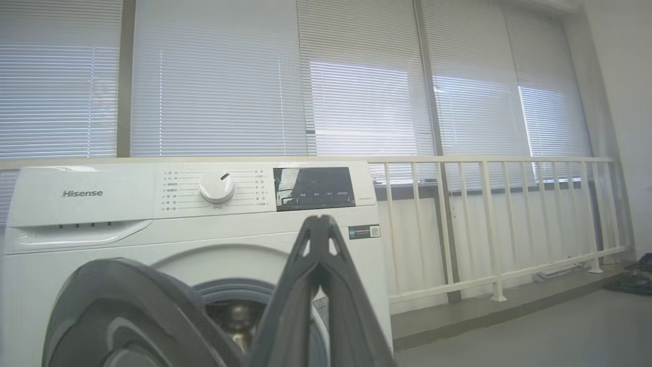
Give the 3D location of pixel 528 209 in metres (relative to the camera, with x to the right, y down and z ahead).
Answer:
(1.241, 0.189, 1.495)

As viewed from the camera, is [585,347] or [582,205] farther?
[582,205]

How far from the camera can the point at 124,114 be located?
1124 millimetres

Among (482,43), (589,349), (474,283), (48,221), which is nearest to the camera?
(48,221)

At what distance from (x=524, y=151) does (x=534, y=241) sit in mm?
591

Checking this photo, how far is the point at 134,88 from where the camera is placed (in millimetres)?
1164

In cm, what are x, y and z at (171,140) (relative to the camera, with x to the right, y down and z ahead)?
(-73.4, -18.0, 118.0)

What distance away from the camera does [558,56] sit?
1883mm

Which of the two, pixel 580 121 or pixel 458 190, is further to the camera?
pixel 580 121

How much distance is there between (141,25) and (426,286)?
6.696 feet

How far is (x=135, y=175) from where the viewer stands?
1.238 feet

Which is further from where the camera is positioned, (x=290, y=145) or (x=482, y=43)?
(x=482, y=43)

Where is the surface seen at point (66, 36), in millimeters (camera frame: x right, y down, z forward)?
(-1211, -665, 1085)

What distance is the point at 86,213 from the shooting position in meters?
0.35

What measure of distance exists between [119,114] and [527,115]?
2.43 meters

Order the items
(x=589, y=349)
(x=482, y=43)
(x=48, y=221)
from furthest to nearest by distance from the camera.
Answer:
(x=482, y=43)
(x=589, y=349)
(x=48, y=221)

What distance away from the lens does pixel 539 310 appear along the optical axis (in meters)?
1.38

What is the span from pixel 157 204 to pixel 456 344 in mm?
1440

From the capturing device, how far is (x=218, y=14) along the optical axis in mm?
1323

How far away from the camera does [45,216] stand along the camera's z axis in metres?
0.33

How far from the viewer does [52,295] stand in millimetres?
318

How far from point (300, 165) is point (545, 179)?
1816mm

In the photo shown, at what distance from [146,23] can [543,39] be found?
270.1 cm
